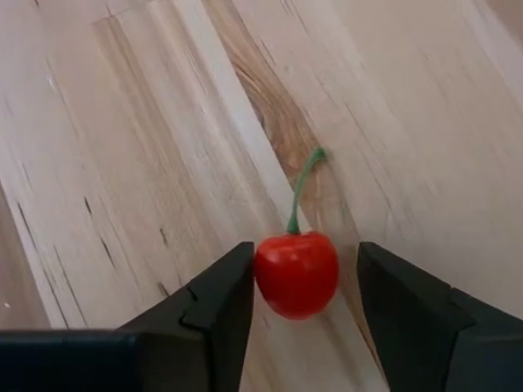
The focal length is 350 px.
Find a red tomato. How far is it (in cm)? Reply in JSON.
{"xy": [295, 261], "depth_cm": 9.3}
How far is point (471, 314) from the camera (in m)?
0.063
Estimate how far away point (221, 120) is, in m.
0.121
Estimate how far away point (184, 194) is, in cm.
11.5
